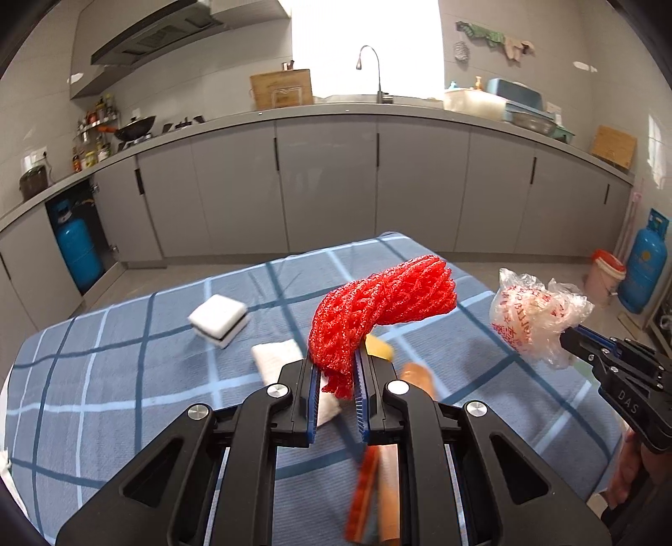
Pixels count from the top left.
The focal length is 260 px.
Input: How far does the camera sit from point <195, 142>? [inches] Answer in a sentence.
Output: From the look of it, point <195, 142> is 38.1 inches from the camera.
Input: Check whether the distance from the camera to point <505, 309> exceeds 10 inches.
Output: No
Input: Are the camera and point <264, 80> less than 20 inches apart?
Output: No
Input: What's the camera's distance to point <370, 119>? [inches] Answer in a sentence.
Output: The z-distance from the camera to point <370, 119> is 36.0 inches.
Input: how much behind point <392, 387> is point <264, 210>
[inches] Answer in a sentence.
Output: Point <264, 210> is more remote from the camera than point <392, 387> by 43.2 inches.
Input: Estimate the true distance between point <370, 119> and point <264, 210>. [inches] Tell me briefly.
Output: Straight-line distance, point <370, 119> to point <264, 210>: 25.0 inches.
Input: So how far away from us is point <198, 224> in this picture? [inches] Answer in a sentence.
Output: From the lens, point <198, 224> is about 47.7 inches away.
Input: how far apart point <195, 142> and point <198, 224>
[inches] Answer in a sentence.
Output: The 3D distance between point <195, 142> and point <198, 224> comes to 16.9 inches.
